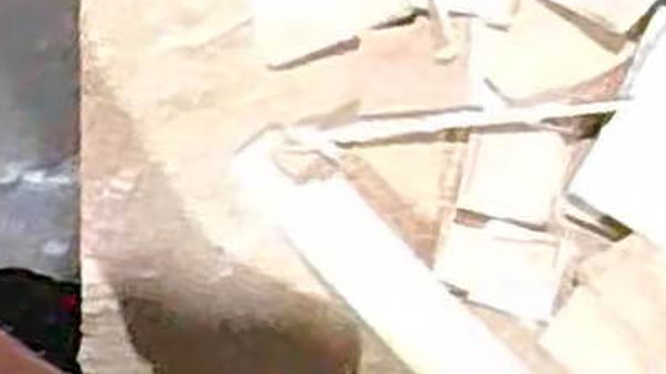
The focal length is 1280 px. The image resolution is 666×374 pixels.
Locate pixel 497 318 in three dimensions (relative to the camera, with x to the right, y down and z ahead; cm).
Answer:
(7.7, 6.2, 59.6)

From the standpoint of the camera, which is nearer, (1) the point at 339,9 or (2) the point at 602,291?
(2) the point at 602,291

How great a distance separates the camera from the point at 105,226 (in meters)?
0.634

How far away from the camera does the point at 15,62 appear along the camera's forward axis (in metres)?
1.498

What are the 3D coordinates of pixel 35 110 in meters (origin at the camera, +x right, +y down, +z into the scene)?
(-0.335, -0.086, 1.476)

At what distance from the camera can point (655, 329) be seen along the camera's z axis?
56.6cm

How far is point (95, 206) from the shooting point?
0.638 meters

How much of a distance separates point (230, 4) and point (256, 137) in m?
0.073

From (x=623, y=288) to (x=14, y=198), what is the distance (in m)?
0.984

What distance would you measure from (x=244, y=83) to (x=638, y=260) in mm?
213

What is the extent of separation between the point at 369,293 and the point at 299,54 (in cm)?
12.9

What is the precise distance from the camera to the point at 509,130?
61.7 centimetres

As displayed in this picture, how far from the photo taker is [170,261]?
62.3 centimetres

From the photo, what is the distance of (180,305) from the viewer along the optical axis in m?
0.621

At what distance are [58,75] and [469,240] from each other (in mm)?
980

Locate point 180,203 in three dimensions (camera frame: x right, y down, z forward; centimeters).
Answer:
(-7.5, 0.8, 63.4)

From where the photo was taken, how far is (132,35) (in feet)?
2.178

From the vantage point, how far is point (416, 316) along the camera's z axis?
597 millimetres

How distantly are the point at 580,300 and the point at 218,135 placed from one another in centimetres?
19.6

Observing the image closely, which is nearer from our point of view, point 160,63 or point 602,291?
point 602,291

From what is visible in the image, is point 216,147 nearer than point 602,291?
No
